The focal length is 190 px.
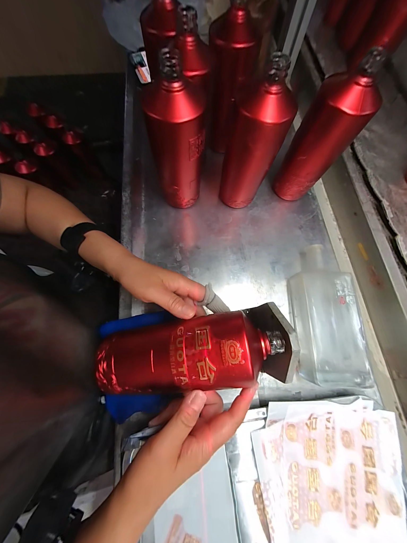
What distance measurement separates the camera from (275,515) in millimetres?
259

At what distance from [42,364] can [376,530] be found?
471 millimetres

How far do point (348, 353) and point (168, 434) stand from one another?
0.888 ft

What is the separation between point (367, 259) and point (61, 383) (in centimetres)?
51.3

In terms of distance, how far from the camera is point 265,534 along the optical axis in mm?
251

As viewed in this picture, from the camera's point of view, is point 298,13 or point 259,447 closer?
point 259,447

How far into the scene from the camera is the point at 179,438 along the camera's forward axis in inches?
6.89

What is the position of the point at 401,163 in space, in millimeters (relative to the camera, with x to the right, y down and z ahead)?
(453, -248, 435)

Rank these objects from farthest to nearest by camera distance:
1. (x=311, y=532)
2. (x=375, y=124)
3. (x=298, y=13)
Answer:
(x=375, y=124) → (x=298, y=13) → (x=311, y=532)

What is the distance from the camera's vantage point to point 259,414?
0.281m

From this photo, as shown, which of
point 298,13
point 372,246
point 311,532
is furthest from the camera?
point 298,13

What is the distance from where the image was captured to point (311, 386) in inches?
12.20

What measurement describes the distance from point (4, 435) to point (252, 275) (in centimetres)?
35.0

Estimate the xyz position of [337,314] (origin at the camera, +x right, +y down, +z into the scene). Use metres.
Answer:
(0.213, 0.068, 0.301)

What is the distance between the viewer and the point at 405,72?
20.21 inches

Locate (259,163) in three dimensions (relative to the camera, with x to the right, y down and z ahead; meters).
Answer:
(0.088, -0.170, 0.298)

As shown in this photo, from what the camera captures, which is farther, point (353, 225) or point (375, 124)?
point (375, 124)

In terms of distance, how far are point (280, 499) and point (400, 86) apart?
928mm

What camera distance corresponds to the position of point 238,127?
0.858 ft

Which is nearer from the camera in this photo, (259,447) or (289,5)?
(259,447)

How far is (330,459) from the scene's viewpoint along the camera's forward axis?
0.905ft

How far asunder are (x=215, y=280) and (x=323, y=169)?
0.281m

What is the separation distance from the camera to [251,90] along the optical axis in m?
0.267
